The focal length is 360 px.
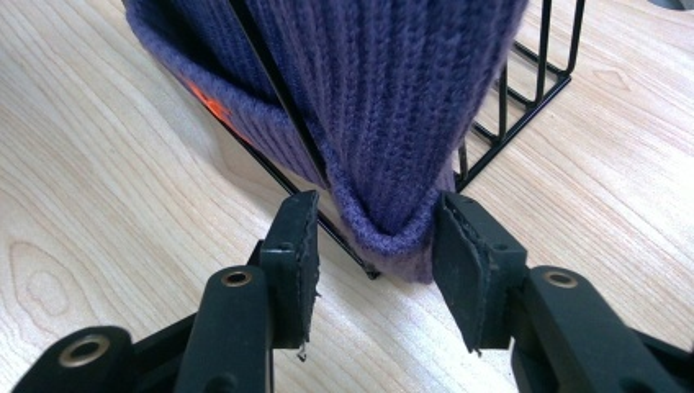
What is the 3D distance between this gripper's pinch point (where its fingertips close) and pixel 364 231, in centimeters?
2.4

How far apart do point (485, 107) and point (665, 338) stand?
12.9 centimetres

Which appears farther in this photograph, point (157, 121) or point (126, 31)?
point (126, 31)

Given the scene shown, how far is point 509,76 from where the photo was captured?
199 millimetres

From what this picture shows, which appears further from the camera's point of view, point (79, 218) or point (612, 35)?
point (612, 35)

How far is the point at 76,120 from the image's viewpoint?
189 mm

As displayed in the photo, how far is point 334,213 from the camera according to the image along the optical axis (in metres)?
0.168

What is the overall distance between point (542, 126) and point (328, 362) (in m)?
0.159

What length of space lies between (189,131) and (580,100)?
0.212 meters

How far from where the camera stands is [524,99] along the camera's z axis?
0.190 metres

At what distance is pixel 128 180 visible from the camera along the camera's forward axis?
17.5cm

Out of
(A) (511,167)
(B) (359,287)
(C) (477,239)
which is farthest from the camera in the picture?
(A) (511,167)

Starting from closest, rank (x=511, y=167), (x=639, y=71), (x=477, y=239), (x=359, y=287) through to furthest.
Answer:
(x=477, y=239)
(x=359, y=287)
(x=511, y=167)
(x=639, y=71)

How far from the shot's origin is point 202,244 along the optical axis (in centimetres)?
16.3

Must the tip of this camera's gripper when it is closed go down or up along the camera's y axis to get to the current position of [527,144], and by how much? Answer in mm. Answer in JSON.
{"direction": "up", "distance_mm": 35}

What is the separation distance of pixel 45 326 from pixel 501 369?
7.52 inches

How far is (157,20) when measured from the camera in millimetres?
145

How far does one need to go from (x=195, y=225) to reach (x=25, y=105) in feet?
0.409

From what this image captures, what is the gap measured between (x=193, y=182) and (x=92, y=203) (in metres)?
0.049

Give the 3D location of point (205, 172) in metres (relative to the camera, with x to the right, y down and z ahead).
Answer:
(-0.070, -0.012, 0.177)

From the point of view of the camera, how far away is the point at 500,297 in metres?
0.071

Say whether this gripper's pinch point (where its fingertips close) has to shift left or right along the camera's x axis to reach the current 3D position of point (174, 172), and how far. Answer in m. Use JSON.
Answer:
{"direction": "left", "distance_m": 0.095}

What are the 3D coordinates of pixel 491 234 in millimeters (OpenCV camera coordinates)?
(31, 8, 75)

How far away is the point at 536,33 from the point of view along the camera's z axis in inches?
8.36

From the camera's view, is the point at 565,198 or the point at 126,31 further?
the point at 126,31

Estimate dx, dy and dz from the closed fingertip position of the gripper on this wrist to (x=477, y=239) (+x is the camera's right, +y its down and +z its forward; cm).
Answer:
(1.9, 0.1, -3.7)

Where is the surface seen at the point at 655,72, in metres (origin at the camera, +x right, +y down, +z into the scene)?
(0.177, -0.071, 0.201)
